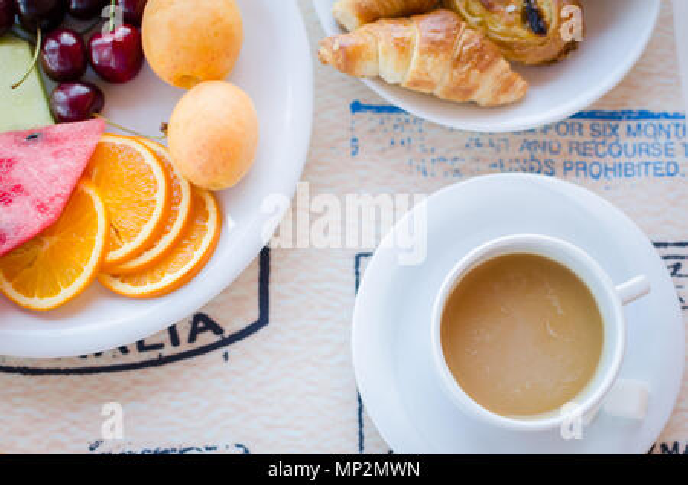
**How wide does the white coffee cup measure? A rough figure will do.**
Maybe 3 inches.

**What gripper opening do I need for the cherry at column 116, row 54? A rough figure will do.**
Looks like 1 inch.

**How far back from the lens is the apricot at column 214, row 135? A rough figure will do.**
Approximately 19 inches.

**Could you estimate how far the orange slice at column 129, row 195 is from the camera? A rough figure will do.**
About 20 inches from the camera.

